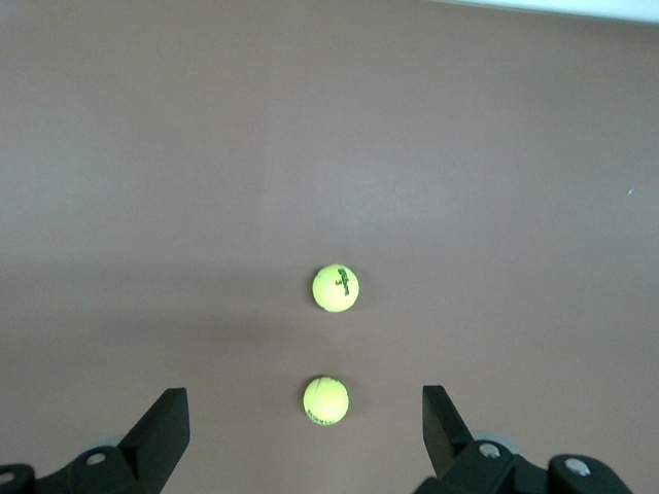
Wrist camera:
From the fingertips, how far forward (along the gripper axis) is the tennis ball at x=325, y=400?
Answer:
38.7 cm
